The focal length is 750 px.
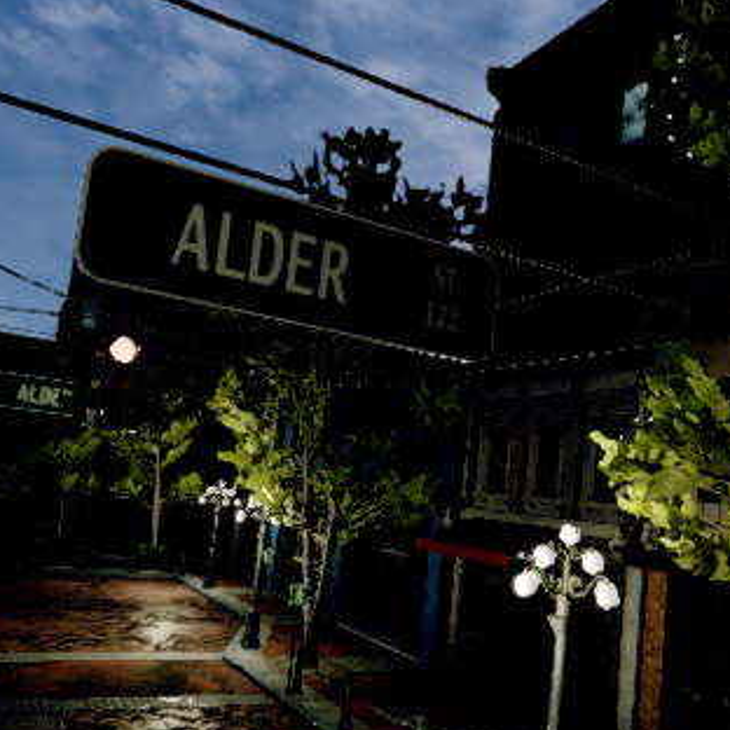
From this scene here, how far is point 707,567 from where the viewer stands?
227 inches

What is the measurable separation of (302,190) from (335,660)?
15385 millimetres

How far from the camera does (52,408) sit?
33.8ft

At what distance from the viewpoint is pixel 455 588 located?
17.0m

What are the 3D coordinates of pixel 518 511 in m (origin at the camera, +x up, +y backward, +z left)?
(-3.06, -15.60, -3.20)

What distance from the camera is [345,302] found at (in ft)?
9.77

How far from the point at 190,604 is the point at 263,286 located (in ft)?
70.6

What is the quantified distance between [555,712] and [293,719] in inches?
223

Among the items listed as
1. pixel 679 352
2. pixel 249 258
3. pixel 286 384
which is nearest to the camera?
pixel 249 258

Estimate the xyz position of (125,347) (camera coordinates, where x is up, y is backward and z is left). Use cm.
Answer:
(17, -691, 223)

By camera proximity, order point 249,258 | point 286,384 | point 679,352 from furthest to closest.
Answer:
point 286,384
point 679,352
point 249,258

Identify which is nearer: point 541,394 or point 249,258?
point 249,258

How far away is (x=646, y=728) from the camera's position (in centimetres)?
1174

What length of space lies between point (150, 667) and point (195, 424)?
14669mm

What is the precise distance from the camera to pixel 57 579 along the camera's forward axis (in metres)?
24.4

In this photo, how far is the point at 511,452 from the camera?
53.5 ft

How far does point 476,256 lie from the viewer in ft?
10.9

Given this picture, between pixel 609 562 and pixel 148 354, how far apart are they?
9.42 metres

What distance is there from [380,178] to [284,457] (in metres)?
6.23

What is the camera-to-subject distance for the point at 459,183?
1807 centimetres

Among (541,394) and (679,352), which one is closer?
(679,352)

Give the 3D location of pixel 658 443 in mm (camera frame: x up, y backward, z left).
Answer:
(-606, -5818, -2272)
